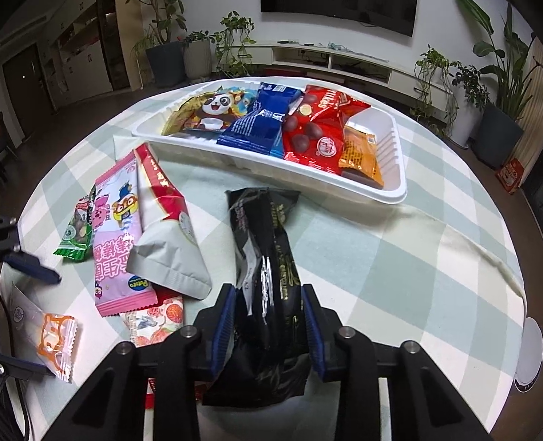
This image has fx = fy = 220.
Input: What is the distance between the camera and the point at (266,327)?
Output: Estimated at 80mm.
Input: how far away is the point at (249,243) from the camera in this shot
Output: Estimated at 106mm.
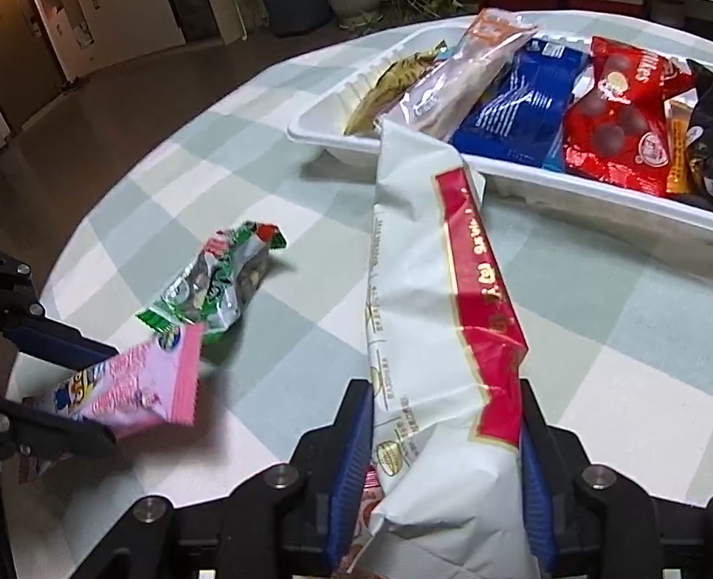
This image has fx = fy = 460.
Input: What is the distance between the camera and the point at (261,49)?
Output: Estimated at 2302mm.
Input: how far away is the point at (666,94) from the camera in this shot
Output: Estimated at 182mm.
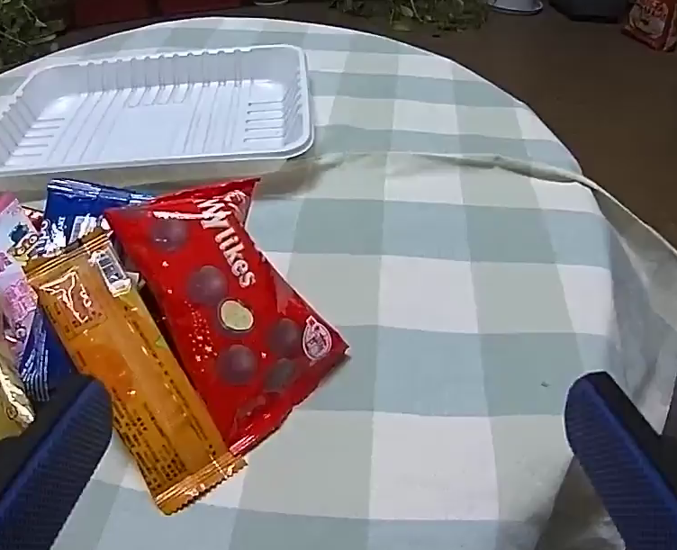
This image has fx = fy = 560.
Input: What is the distance between the camera and the point at (544,199)?
Output: Estimated at 360mm.
Input: how far away is the point at (533,209) from the camera in this shot
Output: Estimated at 351mm.
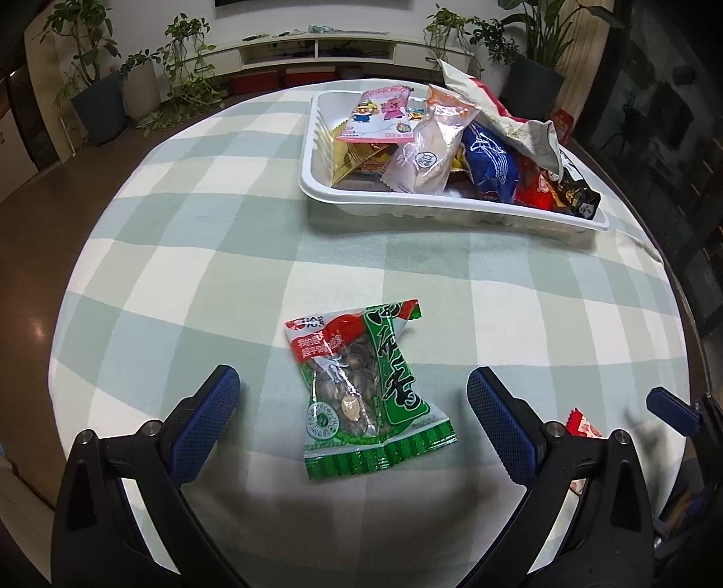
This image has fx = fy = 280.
Input: What is the distance between the camera and the point at (135,240)?
Output: Estimated at 162mm.
Input: how far away is the point at (325,323) from the camera in this shot
Output: Estimated at 135mm.
